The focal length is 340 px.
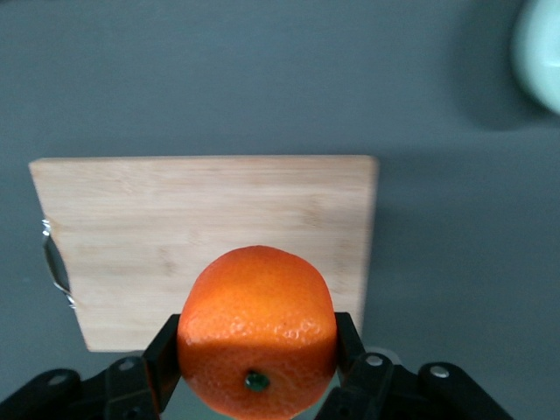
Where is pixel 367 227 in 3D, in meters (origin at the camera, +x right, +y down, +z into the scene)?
(0.088, 0.015, 0.349)

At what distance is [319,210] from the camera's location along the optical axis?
340 mm

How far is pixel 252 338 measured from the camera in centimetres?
12.2

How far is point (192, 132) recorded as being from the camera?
0.324 m

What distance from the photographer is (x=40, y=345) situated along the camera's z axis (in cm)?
42.4

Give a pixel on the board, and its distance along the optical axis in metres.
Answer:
(211, 227), 0.348 metres

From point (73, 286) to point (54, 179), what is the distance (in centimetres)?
12.6

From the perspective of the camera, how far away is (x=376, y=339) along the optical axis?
421 millimetres

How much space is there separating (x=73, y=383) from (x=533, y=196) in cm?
41.3

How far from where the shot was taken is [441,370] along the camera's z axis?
0.103m

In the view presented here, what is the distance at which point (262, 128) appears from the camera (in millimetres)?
323

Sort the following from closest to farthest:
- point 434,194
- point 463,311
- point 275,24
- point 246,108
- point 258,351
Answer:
point 258,351
point 275,24
point 246,108
point 434,194
point 463,311

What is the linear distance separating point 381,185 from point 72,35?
0.315 meters

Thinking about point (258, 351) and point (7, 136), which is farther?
point (7, 136)

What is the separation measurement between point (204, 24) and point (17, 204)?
26.7cm

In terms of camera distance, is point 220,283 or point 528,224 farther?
point 528,224

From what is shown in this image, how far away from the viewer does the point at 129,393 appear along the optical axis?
3.72 inches

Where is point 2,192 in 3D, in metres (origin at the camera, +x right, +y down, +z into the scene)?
(-0.289, -0.021, 0.347)
